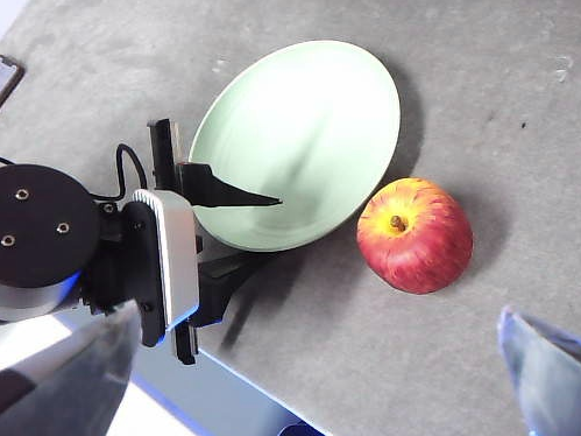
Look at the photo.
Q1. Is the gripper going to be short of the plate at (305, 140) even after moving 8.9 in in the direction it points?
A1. Yes.

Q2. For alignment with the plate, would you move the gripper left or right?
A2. left

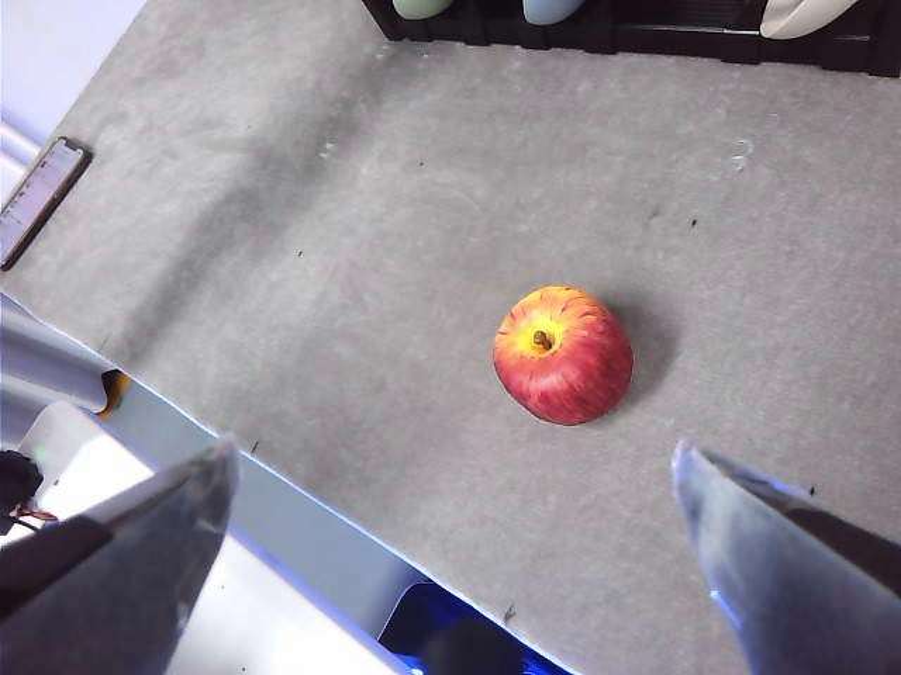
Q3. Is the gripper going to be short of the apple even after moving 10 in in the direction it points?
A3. No.

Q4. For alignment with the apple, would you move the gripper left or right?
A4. right

